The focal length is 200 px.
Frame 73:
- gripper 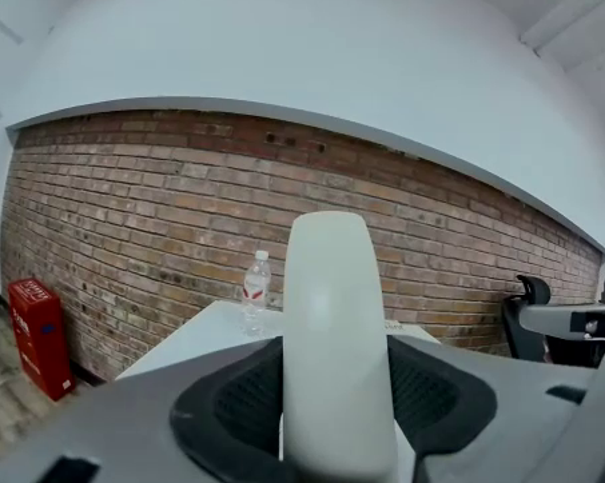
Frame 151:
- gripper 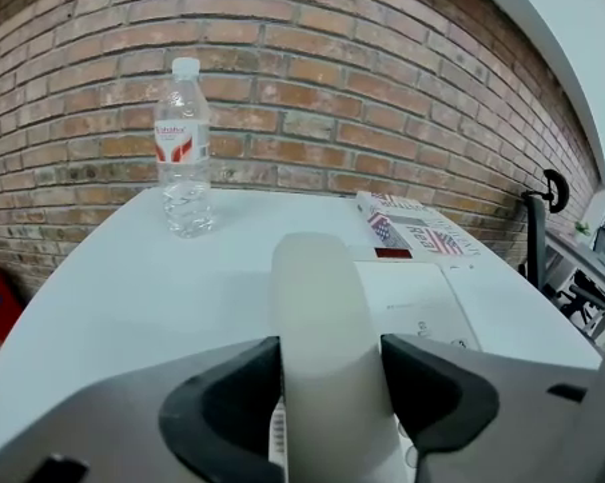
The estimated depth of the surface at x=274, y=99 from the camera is 370mm.
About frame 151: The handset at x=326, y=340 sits 81mm from the camera.
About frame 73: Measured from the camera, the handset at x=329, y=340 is 75mm away.
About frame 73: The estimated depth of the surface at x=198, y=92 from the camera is 577mm.
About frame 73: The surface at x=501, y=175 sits 576mm from the camera.
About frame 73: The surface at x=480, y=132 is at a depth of 572mm.
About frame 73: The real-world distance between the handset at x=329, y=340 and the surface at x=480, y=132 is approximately 989mm.
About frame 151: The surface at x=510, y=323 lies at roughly 189mm from the camera.
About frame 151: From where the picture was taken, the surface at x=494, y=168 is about 512mm away.
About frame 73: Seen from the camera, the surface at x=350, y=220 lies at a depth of 111mm.
